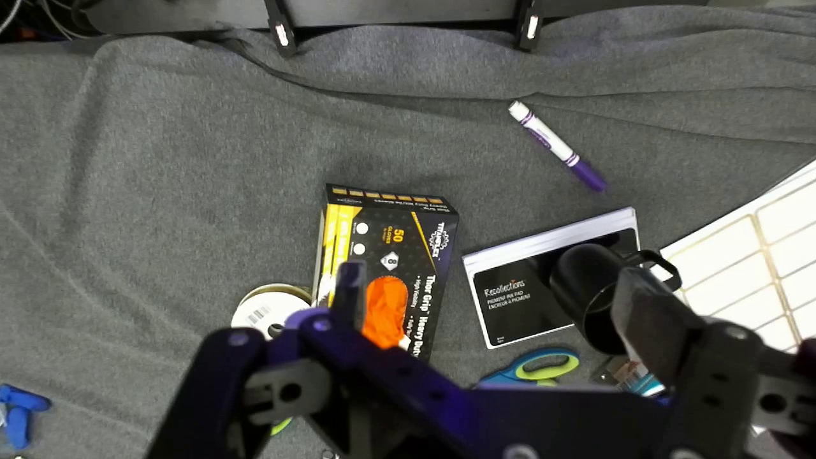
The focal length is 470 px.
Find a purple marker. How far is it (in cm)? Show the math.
Pixel: (542, 132)
Edges: (511, 104), (603, 190)
Apparent size = sqrt((603 - 511)^2 + (190 - 104)^2) = 126 px
Physical size ≈ 13.9 cm
Depth = focal length * physical size / apparent size = 470 * 13.9 / 126 = 51.8 cm
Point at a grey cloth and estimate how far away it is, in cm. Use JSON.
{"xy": [176, 142], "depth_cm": 48.8}
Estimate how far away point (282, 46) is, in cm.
43.6
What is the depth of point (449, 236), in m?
0.476
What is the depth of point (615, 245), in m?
0.523
